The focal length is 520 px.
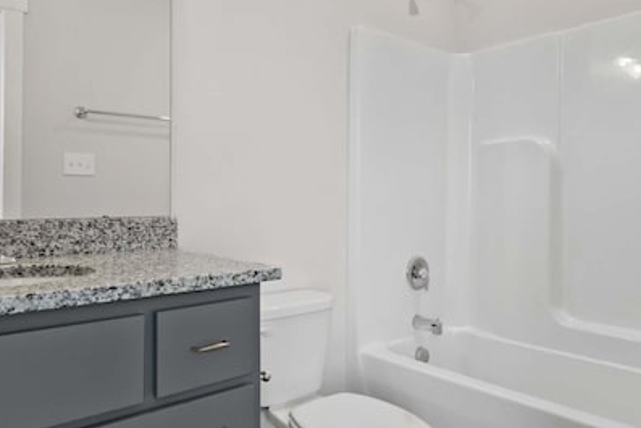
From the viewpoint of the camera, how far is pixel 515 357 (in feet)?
7.92

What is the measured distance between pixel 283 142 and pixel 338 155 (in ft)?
0.98

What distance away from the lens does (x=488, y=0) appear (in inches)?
108

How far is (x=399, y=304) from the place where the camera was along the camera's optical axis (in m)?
2.40

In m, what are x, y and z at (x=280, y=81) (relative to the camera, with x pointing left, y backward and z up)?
(0.16, -2.00, 0.51)

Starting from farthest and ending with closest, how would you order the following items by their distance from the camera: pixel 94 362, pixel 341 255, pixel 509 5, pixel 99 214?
1. pixel 509 5
2. pixel 341 255
3. pixel 99 214
4. pixel 94 362

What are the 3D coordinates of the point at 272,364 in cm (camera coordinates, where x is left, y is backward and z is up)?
(16, -171, -49)

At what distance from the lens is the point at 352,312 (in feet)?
7.27

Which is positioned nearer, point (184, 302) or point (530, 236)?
point (184, 302)

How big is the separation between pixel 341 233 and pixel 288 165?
397mm

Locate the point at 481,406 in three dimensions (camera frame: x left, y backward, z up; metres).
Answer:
(-0.53, -1.78, -0.64)

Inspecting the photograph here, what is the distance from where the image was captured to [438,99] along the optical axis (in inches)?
102

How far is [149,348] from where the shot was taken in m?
0.98

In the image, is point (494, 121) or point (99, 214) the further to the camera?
point (494, 121)

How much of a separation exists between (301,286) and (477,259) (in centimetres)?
100

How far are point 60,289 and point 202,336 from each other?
1.00 feet

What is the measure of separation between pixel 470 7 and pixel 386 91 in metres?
0.87

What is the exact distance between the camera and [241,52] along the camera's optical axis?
73.9 inches

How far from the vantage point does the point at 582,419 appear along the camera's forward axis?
1.56 metres

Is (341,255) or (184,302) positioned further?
(341,255)

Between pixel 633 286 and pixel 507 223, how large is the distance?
56 centimetres

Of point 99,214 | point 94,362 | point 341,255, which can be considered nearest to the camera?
point 94,362

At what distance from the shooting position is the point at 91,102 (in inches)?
60.5
